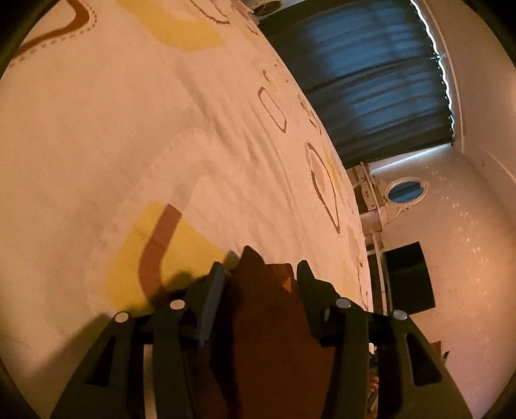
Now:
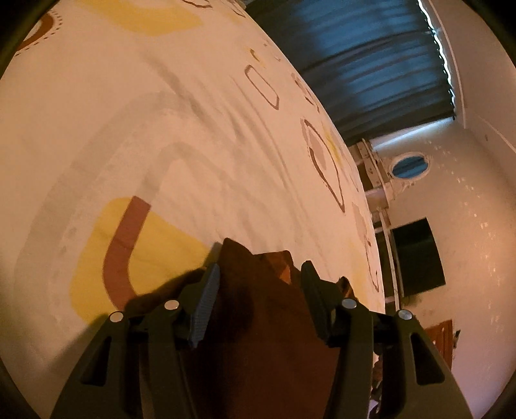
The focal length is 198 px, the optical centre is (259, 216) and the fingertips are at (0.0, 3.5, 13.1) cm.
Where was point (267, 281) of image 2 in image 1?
[271, 287]
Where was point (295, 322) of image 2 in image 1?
[294, 325]
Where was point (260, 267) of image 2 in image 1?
[268, 276]
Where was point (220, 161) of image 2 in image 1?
[238, 180]
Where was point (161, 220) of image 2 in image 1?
[190, 228]
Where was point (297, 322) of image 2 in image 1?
[295, 326]
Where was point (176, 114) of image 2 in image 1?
[204, 134]
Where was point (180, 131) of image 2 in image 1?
[206, 150]
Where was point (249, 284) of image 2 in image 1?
[254, 288]
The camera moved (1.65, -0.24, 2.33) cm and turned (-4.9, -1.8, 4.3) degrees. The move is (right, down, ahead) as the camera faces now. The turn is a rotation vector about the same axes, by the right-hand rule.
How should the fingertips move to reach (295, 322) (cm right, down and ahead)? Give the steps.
Same point in image 1: (294, 325)
Lens distortion: too large to triangulate
Estimated depth: about 16.3 cm
Right of the camera: about 3.3 cm
Down from the camera: about 9.9 cm
Offset = (right, down, depth) - fingertips = (3.3, 9.9, 16.3) - (0.0, 3.5, 13.1) = (3.3, 6.4, 3.2) cm
Between the fingers? no
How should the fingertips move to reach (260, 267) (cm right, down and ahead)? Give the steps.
Same point in image 1: (268, 276)
Lens distortion: small
Without the rotation = (268, 276) rotated by (4.9, 1.8, -4.3) degrees = (278, 257)
Parallax in x = 278 - 260 = 18 px
Pixels from centre = 278 - 259 = 19 px
Depth = (focal length * move right - pixels from centre * move ahead) / parallax = (198 * 1.65 - 19 * 2.33) / 18 = (326.7 - 44.27) / 18 = 282.43 / 18 = 15.7 cm
Right of the camera: about 0.0 cm
Down from the camera: about 4.2 cm
Offset = (right, down, depth) - fingertips = (0.0, 4.2, 15.7) - (0.0, 3.5, 13.1) = (0.0, 0.7, 2.6) cm
Between the fingers? no
